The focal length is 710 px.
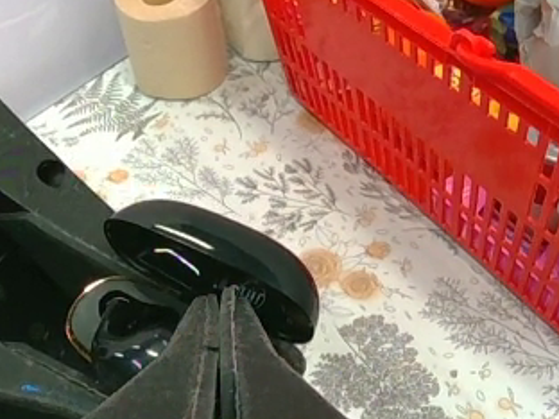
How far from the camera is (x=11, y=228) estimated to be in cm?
18.3

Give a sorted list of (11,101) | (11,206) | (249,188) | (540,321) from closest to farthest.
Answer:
1. (11,206)
2. (540,321)
3. (249,188)
4. (11,101)

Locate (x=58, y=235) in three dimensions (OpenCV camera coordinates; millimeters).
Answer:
(-56, 7, 173)

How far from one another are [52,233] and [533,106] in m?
0.300

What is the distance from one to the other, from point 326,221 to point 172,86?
9.49 inches

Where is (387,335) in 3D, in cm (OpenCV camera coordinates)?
(8.6, 10.2, 57.2)

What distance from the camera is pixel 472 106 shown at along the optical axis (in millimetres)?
459

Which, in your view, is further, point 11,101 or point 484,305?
point 11,101

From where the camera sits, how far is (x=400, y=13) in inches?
17.87

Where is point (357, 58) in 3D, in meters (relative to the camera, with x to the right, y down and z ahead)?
(0.060, -0.118, 0.559)

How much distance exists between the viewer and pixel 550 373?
0.539 meters

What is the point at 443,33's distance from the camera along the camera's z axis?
0.429 metres

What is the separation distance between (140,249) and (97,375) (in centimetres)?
3.0

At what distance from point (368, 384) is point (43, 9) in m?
0.541

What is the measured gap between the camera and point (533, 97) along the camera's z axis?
0.388m

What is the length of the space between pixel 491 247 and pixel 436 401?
127 millimetres

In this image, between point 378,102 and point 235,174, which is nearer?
point 378,102

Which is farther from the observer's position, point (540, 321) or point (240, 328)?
point (540, 321)

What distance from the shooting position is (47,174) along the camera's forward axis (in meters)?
0.185

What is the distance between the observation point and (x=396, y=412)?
1.745 ft

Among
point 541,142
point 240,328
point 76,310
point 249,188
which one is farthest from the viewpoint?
point 249,188

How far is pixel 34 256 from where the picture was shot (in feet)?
0.622

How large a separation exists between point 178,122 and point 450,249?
316mm
